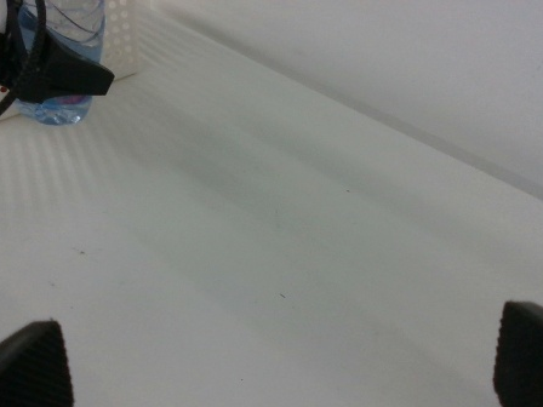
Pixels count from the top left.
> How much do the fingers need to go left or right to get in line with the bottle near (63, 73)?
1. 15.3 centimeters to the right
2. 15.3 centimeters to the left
2. 15.3 centimeters to the left
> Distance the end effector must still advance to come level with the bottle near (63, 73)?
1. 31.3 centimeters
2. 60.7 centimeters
1. 31.3 centimeters
